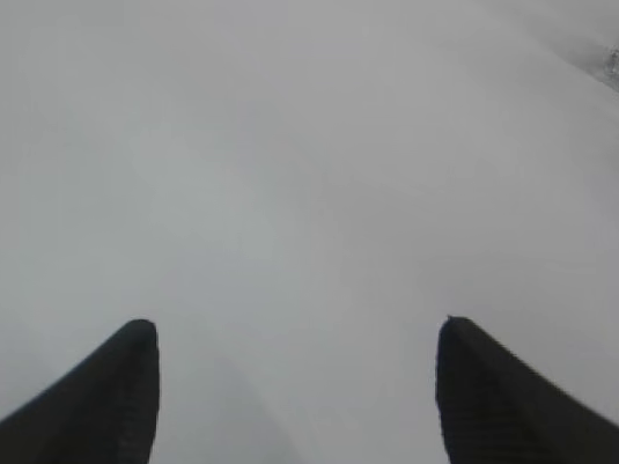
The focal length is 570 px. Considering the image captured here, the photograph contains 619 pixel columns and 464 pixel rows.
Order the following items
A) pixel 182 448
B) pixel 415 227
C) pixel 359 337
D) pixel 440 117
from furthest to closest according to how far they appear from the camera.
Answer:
pixel 440 117
pixel 415 227
pixel 359 337
pixel 182 448

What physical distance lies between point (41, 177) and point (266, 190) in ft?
0.31

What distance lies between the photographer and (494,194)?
11.29 inches

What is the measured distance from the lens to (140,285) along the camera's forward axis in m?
0.21

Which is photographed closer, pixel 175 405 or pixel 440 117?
pixel 175 405

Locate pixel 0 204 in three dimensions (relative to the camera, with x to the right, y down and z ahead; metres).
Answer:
(-0.120, -0.011, 0.218)

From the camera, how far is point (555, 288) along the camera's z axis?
9.85 inches

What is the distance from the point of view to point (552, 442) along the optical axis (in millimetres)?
77

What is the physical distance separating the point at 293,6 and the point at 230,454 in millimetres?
307

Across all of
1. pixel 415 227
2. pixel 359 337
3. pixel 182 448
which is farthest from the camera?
pixel 415 227

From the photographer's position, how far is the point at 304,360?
0.20 metres

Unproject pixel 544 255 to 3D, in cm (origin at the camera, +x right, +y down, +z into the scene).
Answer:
(10.6, 1.0, 26.3)

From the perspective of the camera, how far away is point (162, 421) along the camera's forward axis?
0.17 metres

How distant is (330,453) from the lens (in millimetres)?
180

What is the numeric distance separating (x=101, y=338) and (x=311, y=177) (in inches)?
4.79

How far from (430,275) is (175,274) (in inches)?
4.11

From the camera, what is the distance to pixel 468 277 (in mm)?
244

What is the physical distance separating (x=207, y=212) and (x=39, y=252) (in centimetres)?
6.6

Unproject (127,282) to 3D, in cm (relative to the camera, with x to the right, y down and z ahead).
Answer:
(-6.6, 1.9, 20.6)

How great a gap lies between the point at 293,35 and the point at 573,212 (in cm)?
19.4

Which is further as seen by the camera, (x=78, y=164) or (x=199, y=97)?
(x=199, y=97)

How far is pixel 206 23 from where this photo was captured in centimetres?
34.6
